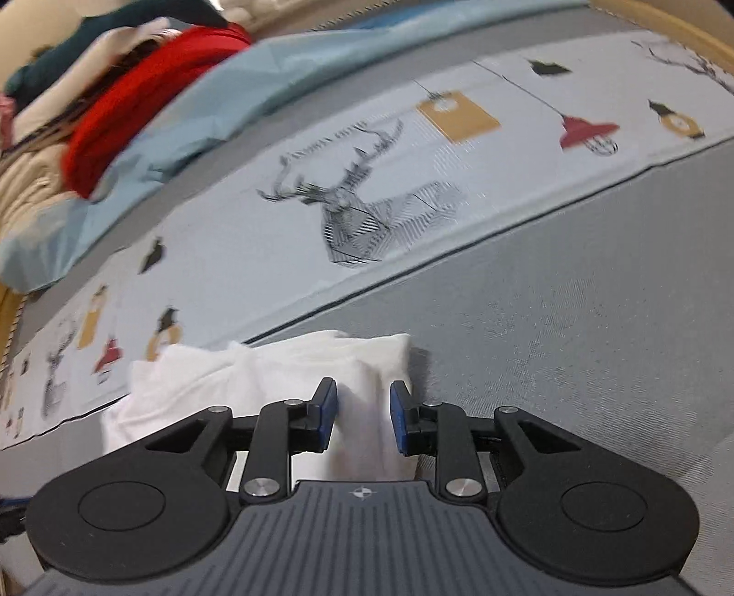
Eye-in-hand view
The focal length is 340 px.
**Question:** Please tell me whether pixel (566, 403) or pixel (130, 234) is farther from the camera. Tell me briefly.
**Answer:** Comparing pixel (130, 234) and pixel (566, 403), the more distant object is pixel (130, 234).

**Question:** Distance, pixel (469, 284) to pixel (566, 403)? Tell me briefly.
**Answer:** In the real scene, pixel (469, 284) and pixel (566, 403) are separated by 10.3 centimetres, point to point.

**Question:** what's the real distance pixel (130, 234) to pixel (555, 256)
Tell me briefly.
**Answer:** Measured point to point, pixel (130, 234) and pixel (555, 256) are 69.1 centimetres apart.

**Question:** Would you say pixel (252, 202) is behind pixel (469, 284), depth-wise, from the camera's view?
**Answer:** Yes.

